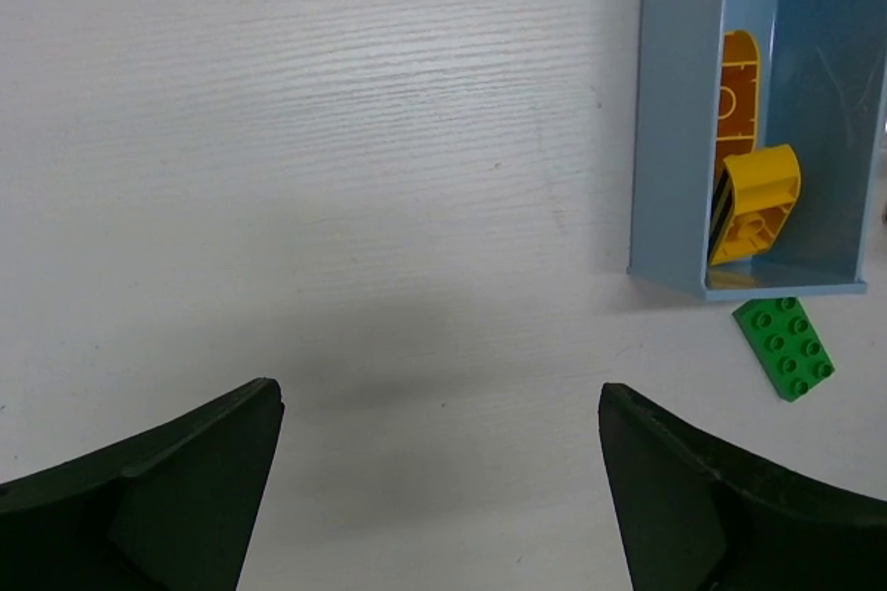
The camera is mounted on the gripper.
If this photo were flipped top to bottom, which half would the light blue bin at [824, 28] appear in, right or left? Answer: Right.
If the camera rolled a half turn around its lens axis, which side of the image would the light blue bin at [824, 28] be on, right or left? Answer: Left.
